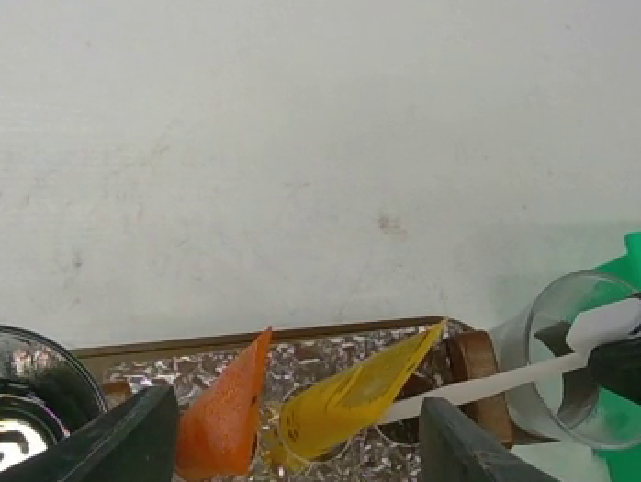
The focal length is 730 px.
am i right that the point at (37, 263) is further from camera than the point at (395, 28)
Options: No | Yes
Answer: No
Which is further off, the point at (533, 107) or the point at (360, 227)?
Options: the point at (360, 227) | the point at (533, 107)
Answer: the point at (533, 107)
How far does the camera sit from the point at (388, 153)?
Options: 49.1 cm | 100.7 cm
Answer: 49.1 cm
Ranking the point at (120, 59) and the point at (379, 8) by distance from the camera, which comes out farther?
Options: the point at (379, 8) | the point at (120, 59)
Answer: the point at (379, 8)
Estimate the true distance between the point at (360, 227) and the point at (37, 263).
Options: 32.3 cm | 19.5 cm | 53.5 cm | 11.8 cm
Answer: 19.5 cm
